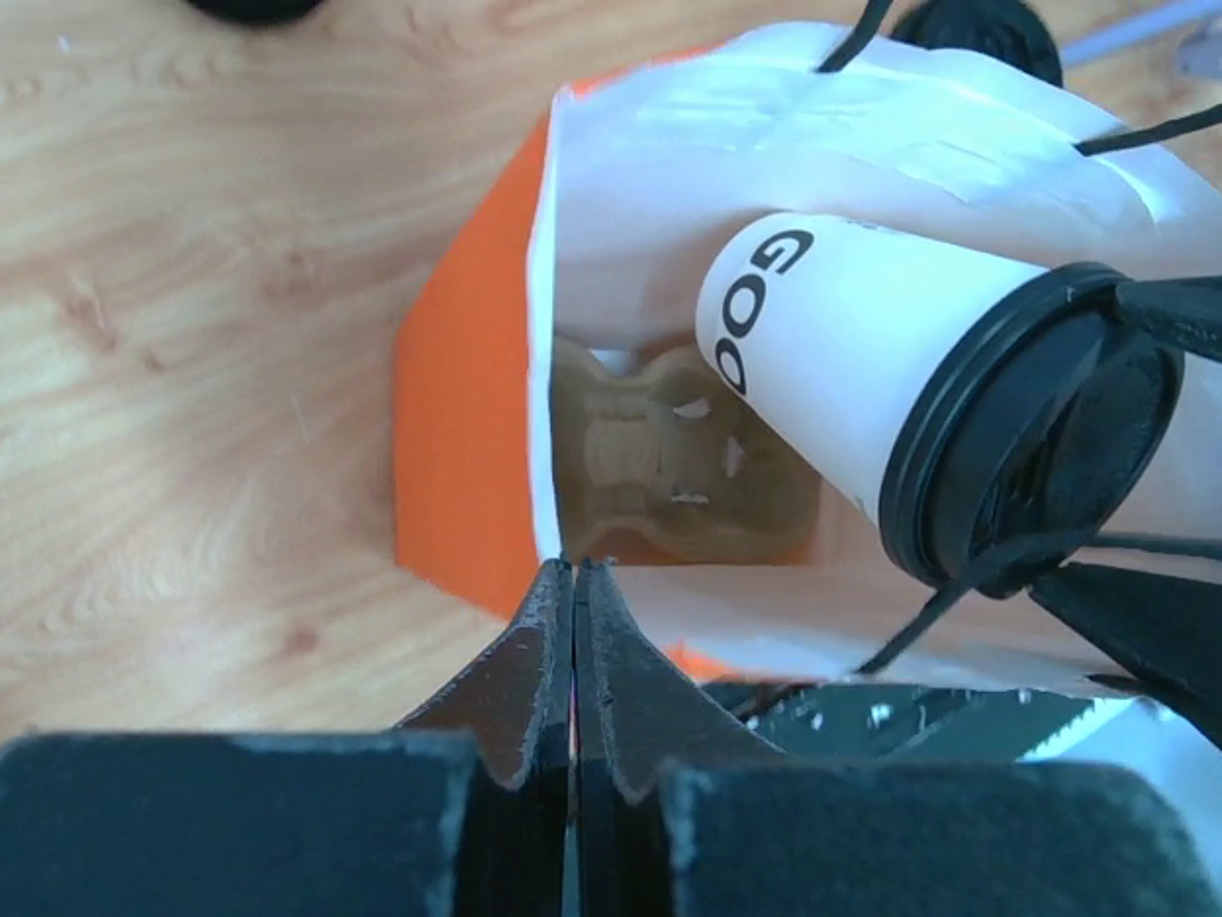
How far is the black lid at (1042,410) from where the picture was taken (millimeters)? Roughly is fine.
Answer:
roughly 187 mm
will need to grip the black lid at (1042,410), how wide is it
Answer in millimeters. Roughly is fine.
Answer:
roughly 73 mm
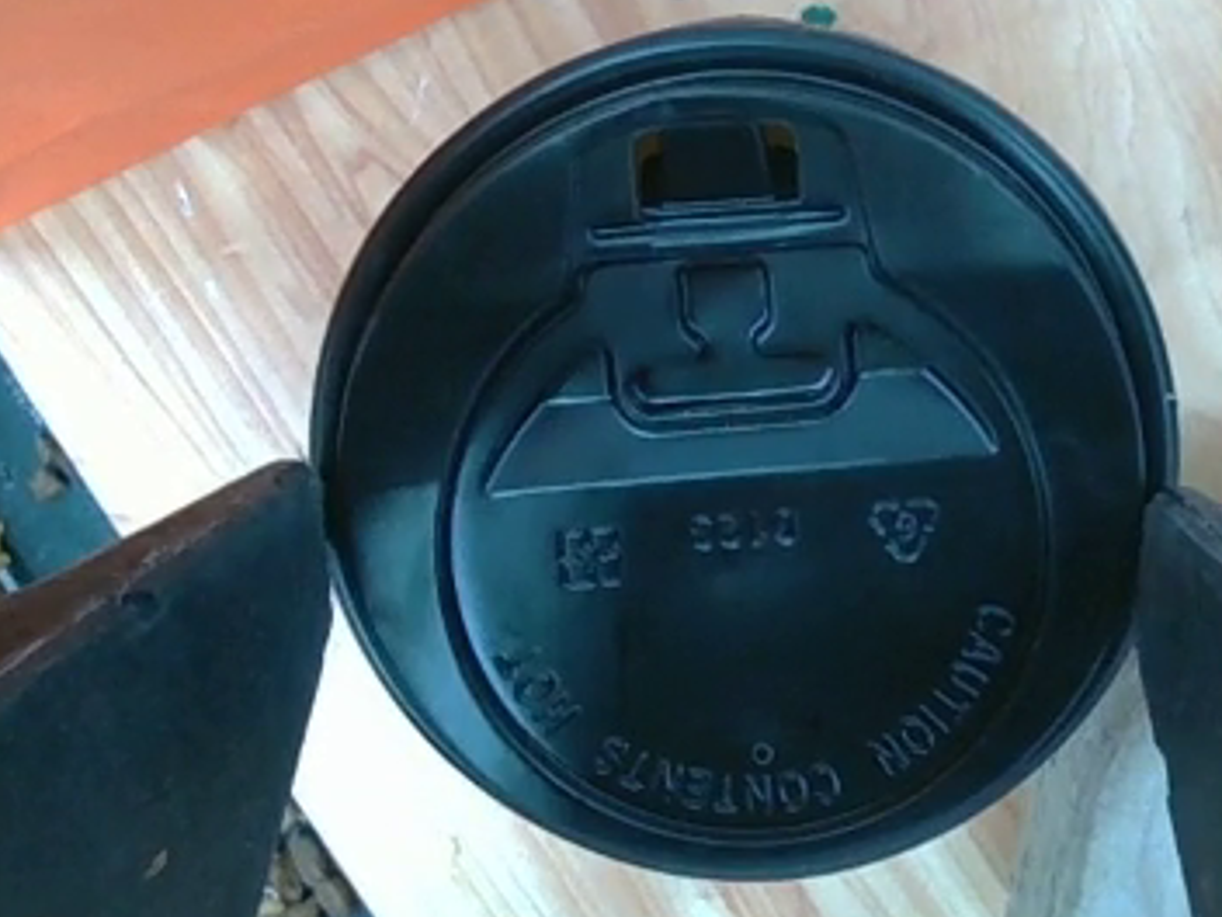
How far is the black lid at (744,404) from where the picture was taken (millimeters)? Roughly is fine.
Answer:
roughly 140 mm
